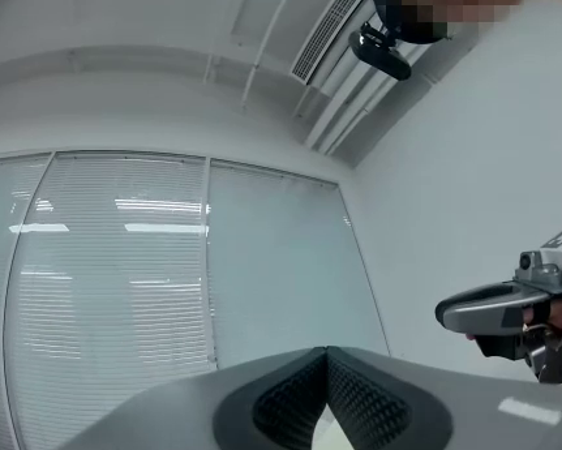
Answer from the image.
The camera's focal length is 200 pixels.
How far off is the surface at <158, 305> from whoever took this picture?
Answer: 0.80 m.
Which one is deeper in the image, the surface at <187, 107> or the surface at <295, 239>?
Answer: The surface at <187, 107>.
Camera distance of the surface at <252, 244>?
Answer: 1.13 m.
Straight-line distance, the surface at <158, 305> to the surface at <295, 239>?
Answer: 0.83 m.
In the actual world, the surface at <230, 86> is how far from the surface at <187, 107>?
Answer: 0.62 m.
Determine the distance from the surface at <261, 168> to the surface at <252, 244>.
Answer: 0.60 m.
What's the depth to the surface at <271, 94>?
Answer: 1.94 m.
